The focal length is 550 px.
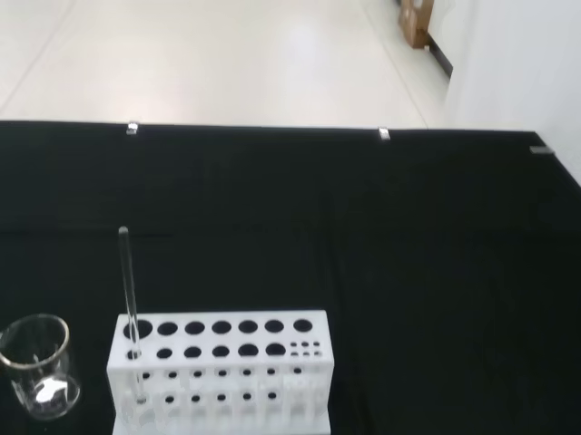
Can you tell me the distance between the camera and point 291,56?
3389 millimetres

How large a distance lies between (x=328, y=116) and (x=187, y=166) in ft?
6.387

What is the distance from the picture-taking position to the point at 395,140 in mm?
1114

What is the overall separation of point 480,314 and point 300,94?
2.397 meters

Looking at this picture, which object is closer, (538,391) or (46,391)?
(46,391)

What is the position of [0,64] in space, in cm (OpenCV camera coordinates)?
(-154.9, -81.6, 296.7)

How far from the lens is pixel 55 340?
1.935ft

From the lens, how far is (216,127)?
43.30 inches

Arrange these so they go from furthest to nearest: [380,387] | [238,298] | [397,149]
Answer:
[397,149] > [238,298] > [380,387]

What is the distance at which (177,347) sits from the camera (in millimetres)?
576

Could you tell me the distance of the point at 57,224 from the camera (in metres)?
0.837

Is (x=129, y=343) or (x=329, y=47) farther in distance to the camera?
(x=329, y=47)

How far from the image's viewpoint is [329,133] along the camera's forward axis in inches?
43.81

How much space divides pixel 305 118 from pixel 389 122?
43.6cm

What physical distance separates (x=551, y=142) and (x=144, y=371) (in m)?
0.962

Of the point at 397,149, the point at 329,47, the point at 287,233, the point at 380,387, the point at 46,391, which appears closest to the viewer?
the point at 46,391

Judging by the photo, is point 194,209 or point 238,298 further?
point 194,209

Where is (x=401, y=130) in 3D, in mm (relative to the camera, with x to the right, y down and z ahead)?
(224, -180, 1144)

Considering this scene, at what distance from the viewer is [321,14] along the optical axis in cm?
398.0

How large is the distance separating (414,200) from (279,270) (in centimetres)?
29.9

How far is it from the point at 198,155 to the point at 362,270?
0.393 meters

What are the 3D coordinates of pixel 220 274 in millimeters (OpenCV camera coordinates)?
(-102, 80, 782)

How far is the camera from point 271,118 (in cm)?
277.8
